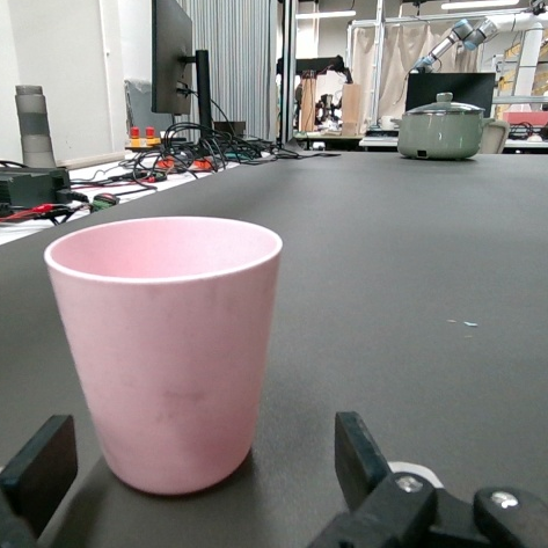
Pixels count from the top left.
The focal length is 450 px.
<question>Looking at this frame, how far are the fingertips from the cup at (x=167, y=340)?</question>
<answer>Roughly 6.3 centimeters.</answer>
